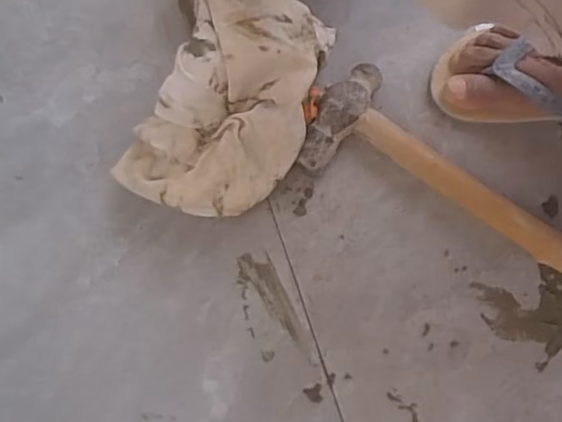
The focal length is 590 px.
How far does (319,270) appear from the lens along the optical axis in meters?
0.54

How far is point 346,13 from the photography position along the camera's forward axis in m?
0.59

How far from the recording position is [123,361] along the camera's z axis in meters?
0.54

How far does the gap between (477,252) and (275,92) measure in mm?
232

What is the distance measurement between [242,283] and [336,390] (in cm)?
12.4

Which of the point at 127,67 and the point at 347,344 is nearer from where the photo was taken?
the point at 347,344

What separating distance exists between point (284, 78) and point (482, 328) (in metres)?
0.28

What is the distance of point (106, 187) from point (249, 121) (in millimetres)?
166

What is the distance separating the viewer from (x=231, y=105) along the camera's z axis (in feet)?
1.69

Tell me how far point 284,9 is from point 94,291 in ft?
1.01

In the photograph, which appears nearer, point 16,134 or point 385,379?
point 385,379

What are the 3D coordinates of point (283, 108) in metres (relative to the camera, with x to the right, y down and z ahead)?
(0.002, -0.087, 0.498)

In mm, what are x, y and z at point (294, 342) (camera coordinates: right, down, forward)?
(13, 116, 531)

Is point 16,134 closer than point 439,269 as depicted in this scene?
No

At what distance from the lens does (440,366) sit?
0.52m

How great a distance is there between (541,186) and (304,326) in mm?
253

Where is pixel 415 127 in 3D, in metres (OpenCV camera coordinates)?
(0.128, -0.079, 0.558)

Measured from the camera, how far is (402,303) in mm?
532

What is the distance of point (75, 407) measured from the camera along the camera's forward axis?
1.740 ft

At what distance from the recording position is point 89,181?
572mm

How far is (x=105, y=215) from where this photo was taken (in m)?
0.56
